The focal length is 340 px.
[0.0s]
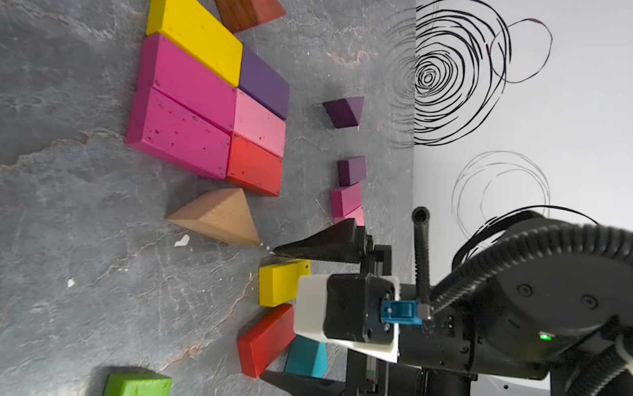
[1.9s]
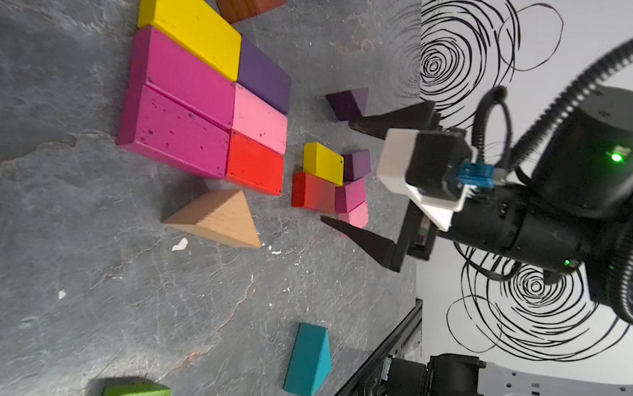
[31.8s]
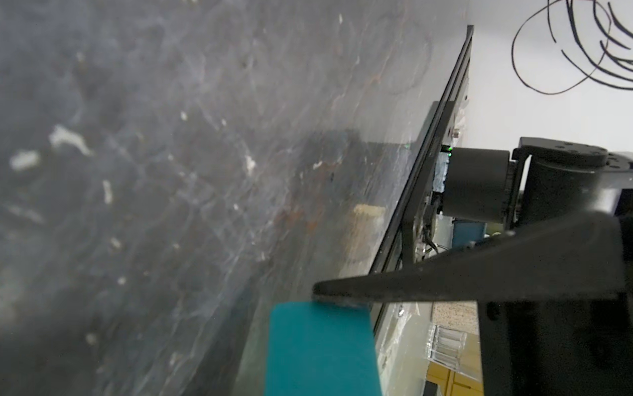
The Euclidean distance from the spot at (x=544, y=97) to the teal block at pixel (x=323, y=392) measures 0.61 m.
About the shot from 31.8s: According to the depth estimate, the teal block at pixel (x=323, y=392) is 0.08 m from the camera.
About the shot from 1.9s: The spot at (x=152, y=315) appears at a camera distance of 0.18 m.
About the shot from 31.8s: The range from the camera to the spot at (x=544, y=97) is 0.54 m.
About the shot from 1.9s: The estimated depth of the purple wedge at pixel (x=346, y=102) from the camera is 0.37 m.
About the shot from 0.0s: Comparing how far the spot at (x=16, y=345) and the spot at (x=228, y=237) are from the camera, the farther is the spot at (x=228, y=237).
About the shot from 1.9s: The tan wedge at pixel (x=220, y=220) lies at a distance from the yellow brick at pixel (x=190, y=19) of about 0.10 m.
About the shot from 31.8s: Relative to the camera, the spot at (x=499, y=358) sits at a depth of 0.12 m.
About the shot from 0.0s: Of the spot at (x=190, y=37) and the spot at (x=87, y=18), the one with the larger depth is the spot at (x=190, y=37).
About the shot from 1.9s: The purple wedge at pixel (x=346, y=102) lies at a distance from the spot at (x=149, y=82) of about 0.23 m.
